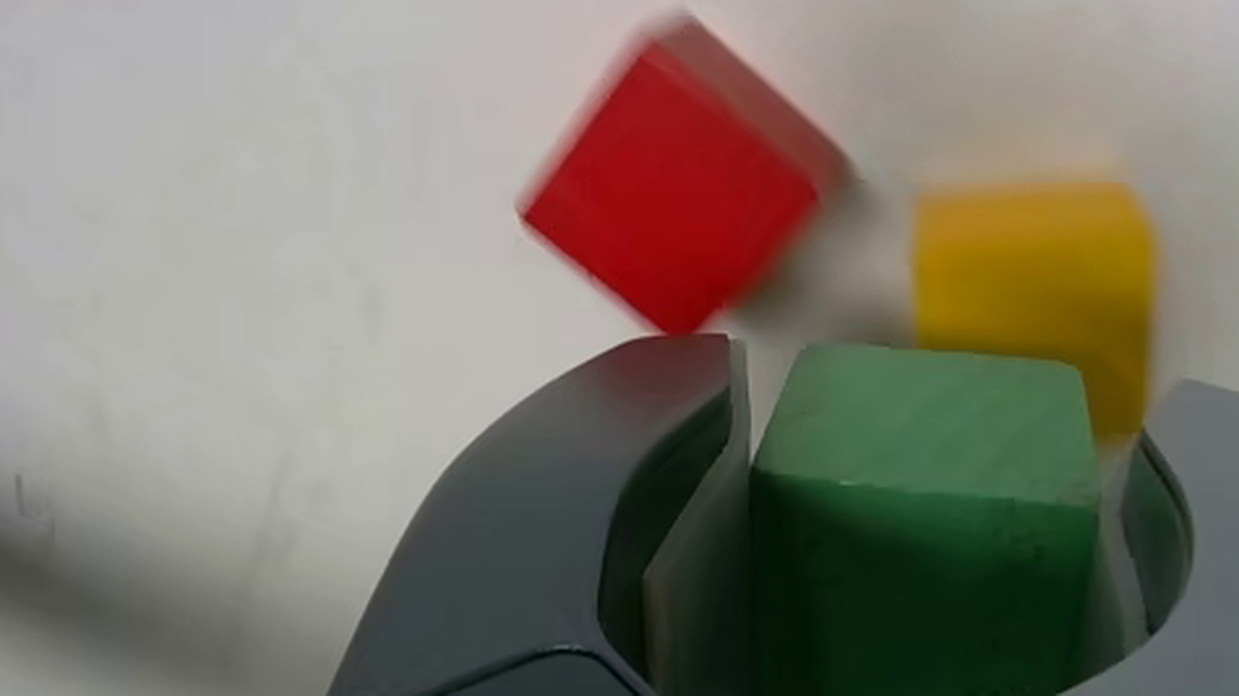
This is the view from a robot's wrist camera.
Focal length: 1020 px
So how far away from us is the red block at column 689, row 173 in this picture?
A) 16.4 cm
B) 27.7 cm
A)
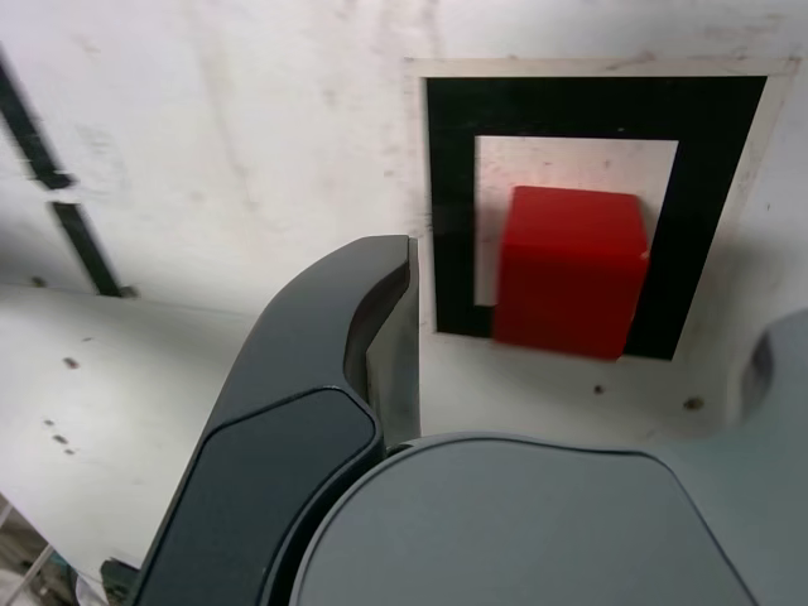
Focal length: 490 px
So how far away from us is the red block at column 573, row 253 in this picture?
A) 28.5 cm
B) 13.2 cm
B)
